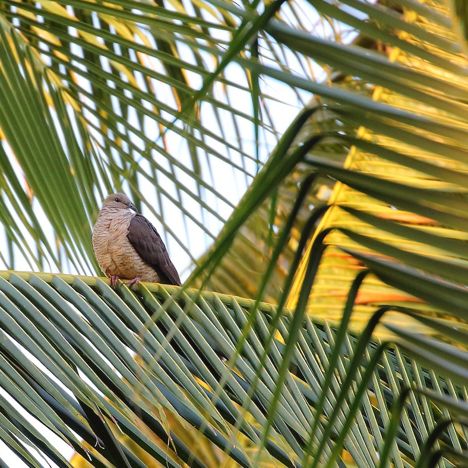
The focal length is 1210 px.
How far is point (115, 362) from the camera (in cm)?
152.1
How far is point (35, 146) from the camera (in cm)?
167.1
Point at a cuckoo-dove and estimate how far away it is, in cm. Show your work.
Location: (130, 244)
Endpoints: (101, 204), (179, 285)
Size in pixels = sqrt((179 - 101)**2 + (285 - 204)**2) = 112 px
Physical size ~ 22.0 cm
Distance = focal length * physical size / size in pixels = 1210 * 22.0 / 112 = 237.7 cm
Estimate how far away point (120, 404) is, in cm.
148.2
